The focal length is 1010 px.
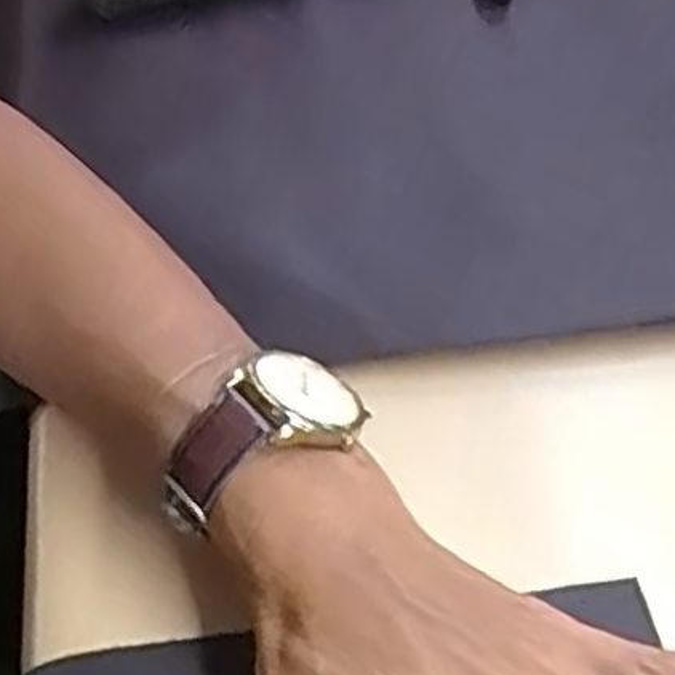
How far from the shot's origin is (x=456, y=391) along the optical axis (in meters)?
0.349

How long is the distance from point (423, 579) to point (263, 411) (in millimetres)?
60

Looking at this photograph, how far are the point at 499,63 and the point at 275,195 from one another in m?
0.135

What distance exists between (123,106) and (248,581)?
32.7cm

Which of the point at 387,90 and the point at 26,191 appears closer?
the point at 26,191

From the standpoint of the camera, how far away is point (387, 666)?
251mm

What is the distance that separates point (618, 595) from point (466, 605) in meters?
0.066

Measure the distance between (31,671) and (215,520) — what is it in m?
0.073

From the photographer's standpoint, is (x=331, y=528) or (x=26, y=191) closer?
(x=331, y=528)

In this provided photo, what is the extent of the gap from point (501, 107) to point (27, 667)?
0.315 metres

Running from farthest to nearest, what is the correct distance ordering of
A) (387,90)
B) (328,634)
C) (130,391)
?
(387,90) → (130,391) → (328,634)

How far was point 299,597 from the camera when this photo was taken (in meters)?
0.259

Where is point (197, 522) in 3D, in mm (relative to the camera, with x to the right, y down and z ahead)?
(-38, 51, 277)

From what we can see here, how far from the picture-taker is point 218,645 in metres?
0.284

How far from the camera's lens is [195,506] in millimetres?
275

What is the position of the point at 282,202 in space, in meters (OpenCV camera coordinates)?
(-0.029, -0.071, 0.525)

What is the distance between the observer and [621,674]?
273mm

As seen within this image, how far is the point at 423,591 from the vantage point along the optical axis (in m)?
0.262

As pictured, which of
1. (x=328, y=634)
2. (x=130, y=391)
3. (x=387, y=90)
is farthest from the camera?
(x=387, y=90)

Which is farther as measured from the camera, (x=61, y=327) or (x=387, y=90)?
(x=387, y=90)

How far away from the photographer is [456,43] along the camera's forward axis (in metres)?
0.466

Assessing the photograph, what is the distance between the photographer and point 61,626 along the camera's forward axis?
0.959 ft

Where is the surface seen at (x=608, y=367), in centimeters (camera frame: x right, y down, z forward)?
(9.2, 1.0, 35.0)
